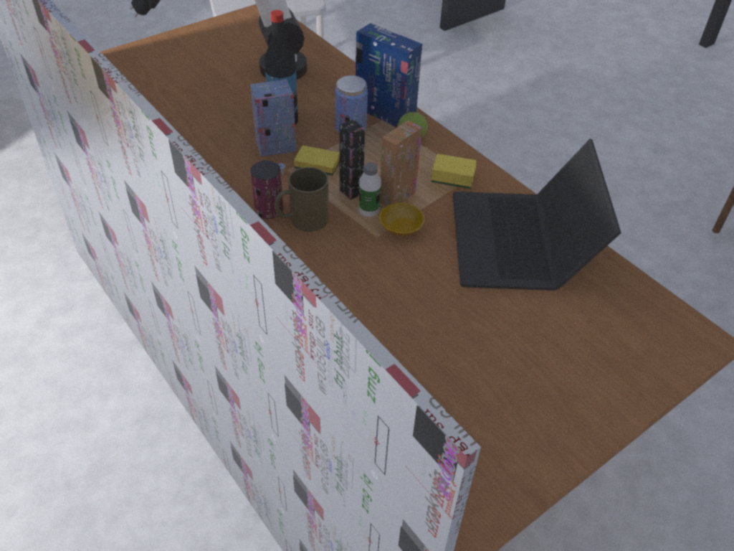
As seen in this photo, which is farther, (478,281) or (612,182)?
(612,182)

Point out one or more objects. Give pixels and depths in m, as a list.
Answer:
- bowl [401,219]: 1.698 m
- sponge [317,159]: 1.807 m

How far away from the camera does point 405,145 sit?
5.314 ft

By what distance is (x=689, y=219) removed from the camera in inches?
109.39

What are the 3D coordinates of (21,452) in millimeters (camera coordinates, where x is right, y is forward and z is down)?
(-948, 2035, 485)

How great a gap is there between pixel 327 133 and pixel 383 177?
0.322 metres

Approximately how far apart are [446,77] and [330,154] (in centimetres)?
176.7

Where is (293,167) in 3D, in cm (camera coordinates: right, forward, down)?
(-18.1, 182.5, -26.6)

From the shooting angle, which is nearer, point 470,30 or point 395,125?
point 395,125

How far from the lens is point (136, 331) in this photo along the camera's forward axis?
2.258 meters

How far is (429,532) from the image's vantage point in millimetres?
977

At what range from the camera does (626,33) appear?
3750mm

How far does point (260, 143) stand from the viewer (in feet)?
5.978

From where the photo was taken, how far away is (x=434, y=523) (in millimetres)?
946

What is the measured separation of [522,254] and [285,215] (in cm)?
52.9

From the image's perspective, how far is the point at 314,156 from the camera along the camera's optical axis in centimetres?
181.5

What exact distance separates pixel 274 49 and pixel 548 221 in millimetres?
769

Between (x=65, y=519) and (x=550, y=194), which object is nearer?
(x=550, y=194)
